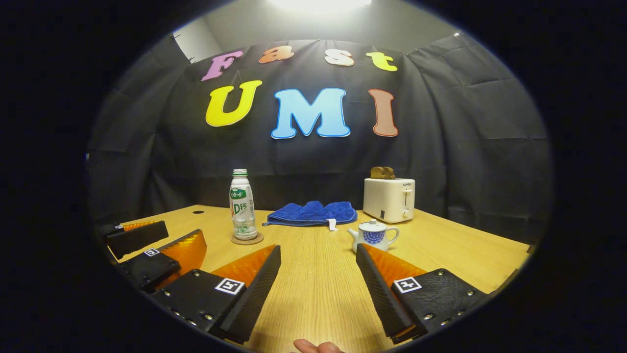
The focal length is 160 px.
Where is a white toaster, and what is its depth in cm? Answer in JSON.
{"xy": [388, 194], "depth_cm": 47.0}
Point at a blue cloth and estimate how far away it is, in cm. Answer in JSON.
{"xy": [310, 214], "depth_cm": 50.5}
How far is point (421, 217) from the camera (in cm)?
47.6
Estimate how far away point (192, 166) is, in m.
0.638
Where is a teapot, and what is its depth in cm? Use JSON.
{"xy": [371, 234], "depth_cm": 27.2}
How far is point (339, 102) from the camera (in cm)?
68.4
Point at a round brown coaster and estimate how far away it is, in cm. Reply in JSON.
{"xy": [257, 238], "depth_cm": 36.3}
